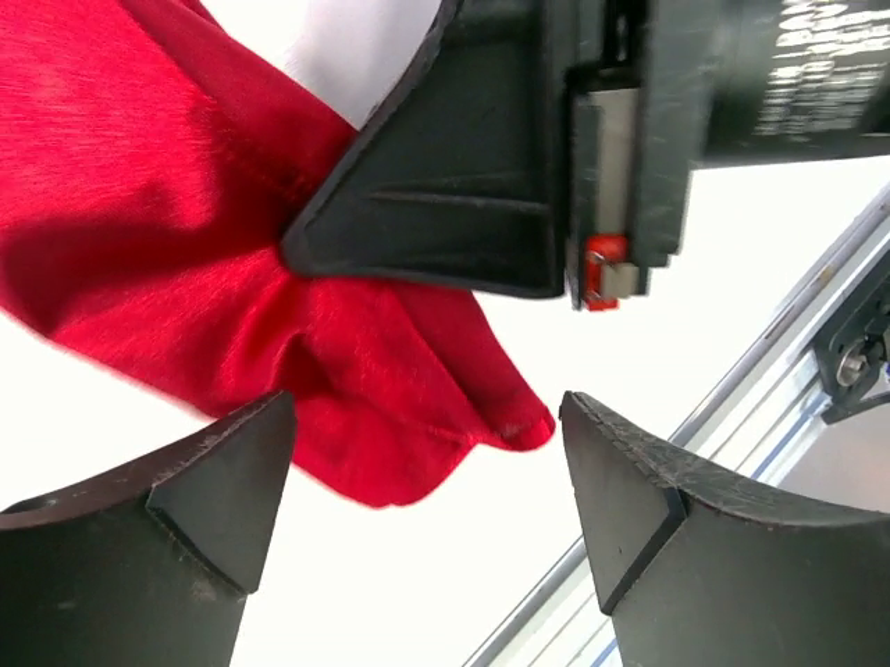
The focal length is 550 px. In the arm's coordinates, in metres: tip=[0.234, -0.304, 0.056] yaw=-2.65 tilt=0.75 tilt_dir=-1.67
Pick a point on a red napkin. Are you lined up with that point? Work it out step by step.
Red napkin: pixel (162, 153)
Where the gripper would land, going straight down: (378, 361)
Gap right in the image ≈ -0.056 m
Gap up in the image ≈ 0.066 m
Image right, in the arm's axes = (cos(yaw), sin(yaw)) = (cos(-2.65), sin(-2.65)) = (-0.882, -0.472)
Image up, in the arm's axes = (-sin(yaw), cos(yaw)) = (0.472, -0.882)
Move = gap right × image right + gap up × image up = -0.056 × (-0.882, -0.472) + 0.066 × (0.472, -0.882) = (0.081, -0.032) m
New position = tip + move = (0.234, -0.304) + (0.081, -0.032) = (0.315, -0.336) m
Length of the move = √(0.081² + (-0.032)²) = 0.087 m
Lined up (within 0.02 m)? 0.087 ≥ 0.02, so no
